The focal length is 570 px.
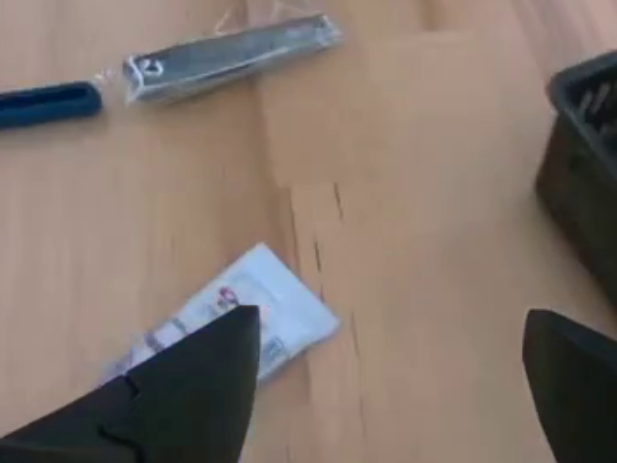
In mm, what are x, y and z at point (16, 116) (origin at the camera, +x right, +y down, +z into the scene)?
(-96, -38, 195)

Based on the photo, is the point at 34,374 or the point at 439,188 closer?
the point at 34,374

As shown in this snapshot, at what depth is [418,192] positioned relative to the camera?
0.654 feet

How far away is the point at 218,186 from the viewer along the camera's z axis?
19.5 cm

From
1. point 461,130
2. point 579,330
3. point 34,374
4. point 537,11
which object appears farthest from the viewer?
point 537,11

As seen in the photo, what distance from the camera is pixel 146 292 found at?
17.9cm

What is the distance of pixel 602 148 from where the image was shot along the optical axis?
0.483 feet

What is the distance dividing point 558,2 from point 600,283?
0.133 metres

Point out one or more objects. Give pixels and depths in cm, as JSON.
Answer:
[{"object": "white toothpaste tube", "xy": [281, 307], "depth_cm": 17.4}]

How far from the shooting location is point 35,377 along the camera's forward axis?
167 millimetres

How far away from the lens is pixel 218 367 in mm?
84

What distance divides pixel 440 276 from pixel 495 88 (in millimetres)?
85

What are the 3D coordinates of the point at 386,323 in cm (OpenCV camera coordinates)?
(2.5, 2.9, 17.9)

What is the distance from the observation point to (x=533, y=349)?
9.9 centimetres

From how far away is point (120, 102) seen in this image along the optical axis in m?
0.206

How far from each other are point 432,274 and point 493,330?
0.087 ft

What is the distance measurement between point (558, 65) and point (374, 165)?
0.095 meters

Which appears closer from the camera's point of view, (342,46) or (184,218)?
(184,218)
